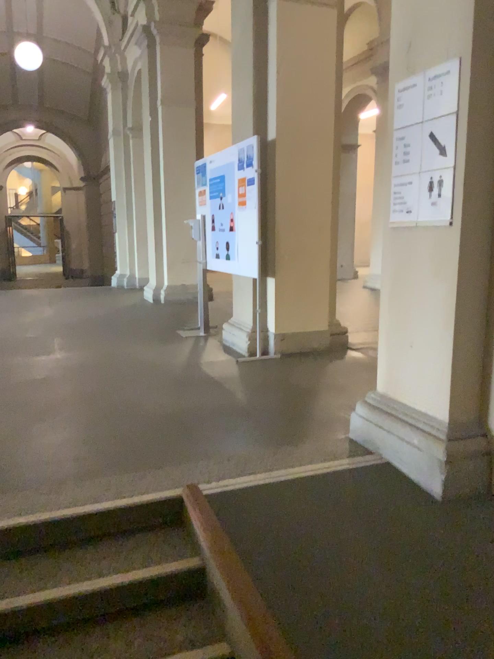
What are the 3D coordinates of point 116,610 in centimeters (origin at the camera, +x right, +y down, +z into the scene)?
(-48, 106, 202)

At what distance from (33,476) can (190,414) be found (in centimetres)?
111

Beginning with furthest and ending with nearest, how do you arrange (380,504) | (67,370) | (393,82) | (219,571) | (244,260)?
(244,260) → (67,370) → (393,82) → (380,504) → (219,571)

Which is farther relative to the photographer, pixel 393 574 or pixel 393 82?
pixel 393 82

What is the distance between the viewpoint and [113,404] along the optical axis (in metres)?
3.67

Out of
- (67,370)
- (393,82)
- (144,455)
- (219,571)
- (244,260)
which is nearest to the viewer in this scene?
(219,571)

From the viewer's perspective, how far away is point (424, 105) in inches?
95.7

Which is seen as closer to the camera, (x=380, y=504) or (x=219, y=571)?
(x=219, y=571)

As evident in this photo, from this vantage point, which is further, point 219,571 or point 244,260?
point 244,260

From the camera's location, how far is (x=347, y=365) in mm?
4684

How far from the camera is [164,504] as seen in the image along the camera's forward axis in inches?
94.0

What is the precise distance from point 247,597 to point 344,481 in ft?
3.17

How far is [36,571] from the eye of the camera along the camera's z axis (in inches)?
81.2

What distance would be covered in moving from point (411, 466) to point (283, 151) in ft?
10.3

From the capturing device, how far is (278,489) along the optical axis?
8.04ft

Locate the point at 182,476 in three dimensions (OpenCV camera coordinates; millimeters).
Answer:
(-297, 722, 2557)

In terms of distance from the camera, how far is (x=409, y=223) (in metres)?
2.60

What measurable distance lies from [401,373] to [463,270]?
647mm

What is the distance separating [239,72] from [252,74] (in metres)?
0.14

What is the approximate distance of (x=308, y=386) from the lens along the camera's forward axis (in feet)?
13.5

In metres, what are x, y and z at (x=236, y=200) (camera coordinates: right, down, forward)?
(-0.08, -1.06, 4.78)

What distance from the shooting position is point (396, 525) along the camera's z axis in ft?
7.25

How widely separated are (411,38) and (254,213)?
2.37 m
